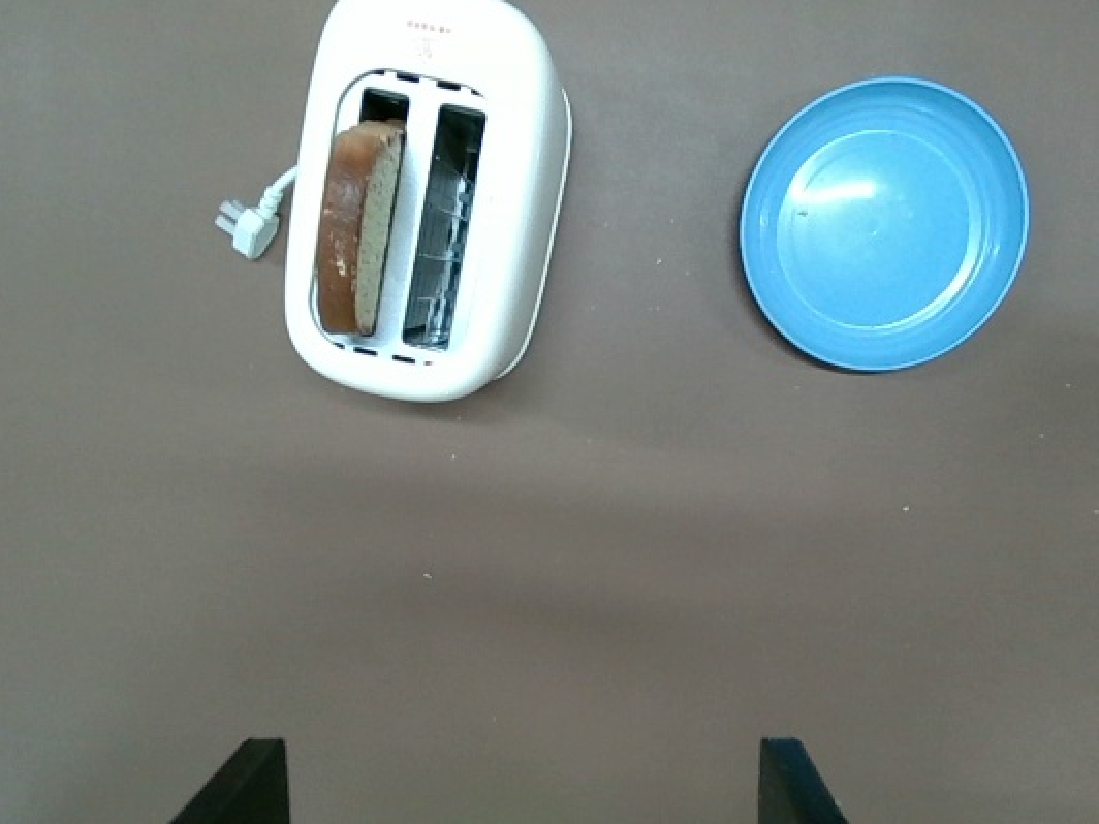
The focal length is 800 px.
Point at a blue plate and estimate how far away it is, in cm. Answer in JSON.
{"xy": [885, 222], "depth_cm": 56.8}
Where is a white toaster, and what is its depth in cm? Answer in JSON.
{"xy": [517, 217], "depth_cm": 43.0}
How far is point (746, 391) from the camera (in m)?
0.604
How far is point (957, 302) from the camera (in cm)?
57.3
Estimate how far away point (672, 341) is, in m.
0.598
